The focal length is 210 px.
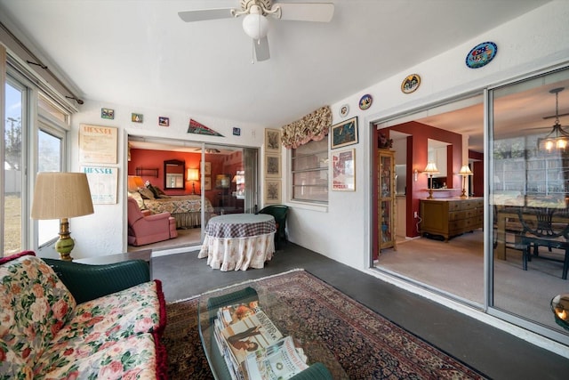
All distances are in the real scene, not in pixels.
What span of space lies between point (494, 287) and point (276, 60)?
304 centimetres

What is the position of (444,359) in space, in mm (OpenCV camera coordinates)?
(1106, 1171, 1432)

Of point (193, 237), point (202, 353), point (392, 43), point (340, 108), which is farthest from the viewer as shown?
point (193, 237)

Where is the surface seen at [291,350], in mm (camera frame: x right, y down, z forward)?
(37, 878, 1134)

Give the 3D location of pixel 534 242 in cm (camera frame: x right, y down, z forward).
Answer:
(229, 48, 189)

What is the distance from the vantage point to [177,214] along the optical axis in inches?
211

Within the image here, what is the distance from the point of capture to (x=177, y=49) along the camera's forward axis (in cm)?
204

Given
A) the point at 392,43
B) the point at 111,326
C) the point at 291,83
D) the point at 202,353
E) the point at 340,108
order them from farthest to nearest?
the point at 340,108
the point at 291,83
the point at 392,43
the point at 202,353
the point at 111,326

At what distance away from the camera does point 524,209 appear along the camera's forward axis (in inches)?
71.7

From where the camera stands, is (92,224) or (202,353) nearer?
(202,353)

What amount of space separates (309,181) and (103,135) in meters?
3.59

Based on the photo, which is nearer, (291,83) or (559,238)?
(559,238)

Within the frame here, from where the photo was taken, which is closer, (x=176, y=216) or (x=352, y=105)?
(x=352, y=105)

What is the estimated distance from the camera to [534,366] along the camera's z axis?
1.39 metres

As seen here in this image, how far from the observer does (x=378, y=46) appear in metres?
2.01

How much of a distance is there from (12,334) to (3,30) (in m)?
2.38

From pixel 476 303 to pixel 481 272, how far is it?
40.7 inches

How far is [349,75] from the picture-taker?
8.30 ft

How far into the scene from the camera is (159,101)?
3.26 metres

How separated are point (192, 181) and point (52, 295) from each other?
21.4 feet

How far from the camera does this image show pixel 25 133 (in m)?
2.14

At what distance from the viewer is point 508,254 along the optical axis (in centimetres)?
194

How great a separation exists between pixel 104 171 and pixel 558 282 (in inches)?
219
